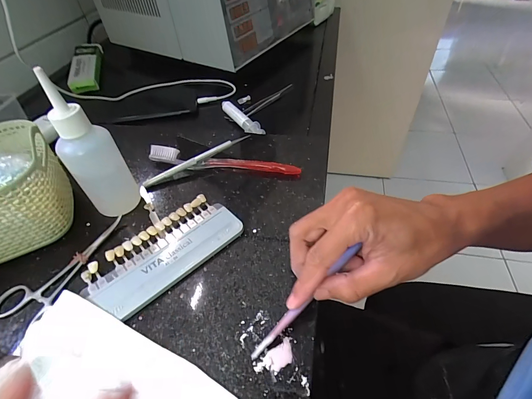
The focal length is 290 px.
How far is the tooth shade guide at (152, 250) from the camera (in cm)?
27.6
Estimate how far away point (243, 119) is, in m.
0.44
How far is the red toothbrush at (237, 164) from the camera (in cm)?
35.3
